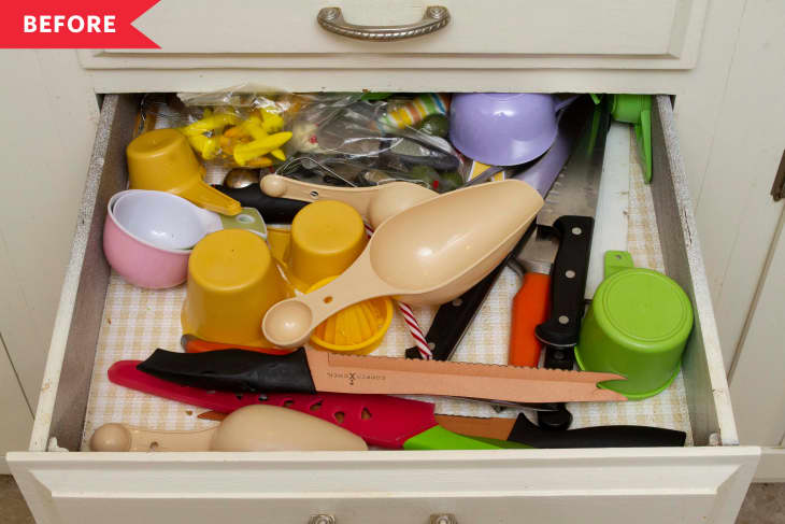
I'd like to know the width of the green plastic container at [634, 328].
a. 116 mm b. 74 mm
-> b
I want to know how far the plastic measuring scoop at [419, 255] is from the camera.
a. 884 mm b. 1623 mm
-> a
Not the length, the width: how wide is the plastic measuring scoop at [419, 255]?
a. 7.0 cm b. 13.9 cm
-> a
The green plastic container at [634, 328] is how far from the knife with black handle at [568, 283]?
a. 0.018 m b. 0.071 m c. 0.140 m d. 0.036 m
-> b
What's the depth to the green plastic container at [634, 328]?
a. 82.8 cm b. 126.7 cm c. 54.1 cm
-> a
